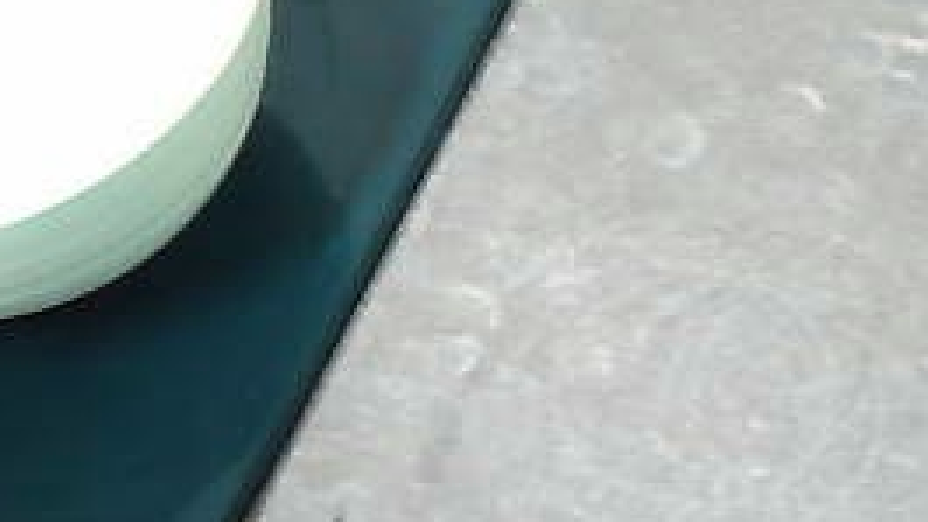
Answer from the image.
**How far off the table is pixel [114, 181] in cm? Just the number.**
6.0

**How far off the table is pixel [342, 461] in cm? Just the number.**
0.0

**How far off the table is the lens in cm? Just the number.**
27.3

